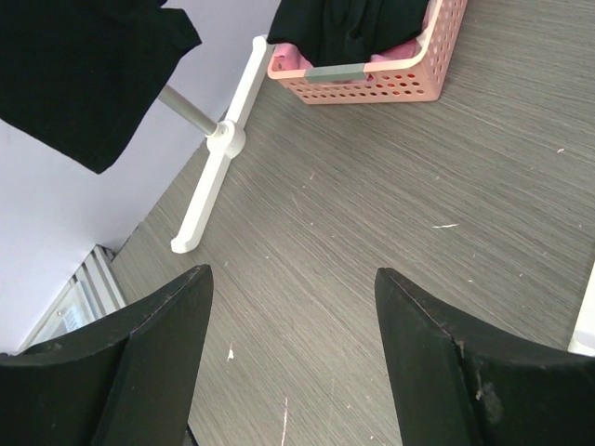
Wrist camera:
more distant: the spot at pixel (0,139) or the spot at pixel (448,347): the spot at pixel (0,139)
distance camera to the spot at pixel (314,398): 41.7cm
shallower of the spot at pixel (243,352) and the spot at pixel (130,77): the spot at pixel (130,77)
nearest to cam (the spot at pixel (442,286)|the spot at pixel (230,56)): the spot at pixel (442,286)
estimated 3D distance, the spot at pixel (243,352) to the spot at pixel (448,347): 44.1cm
